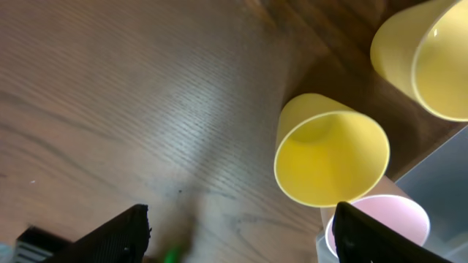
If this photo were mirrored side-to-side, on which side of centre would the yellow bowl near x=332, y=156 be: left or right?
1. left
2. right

1. left

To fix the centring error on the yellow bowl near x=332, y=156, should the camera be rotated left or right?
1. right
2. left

1. right

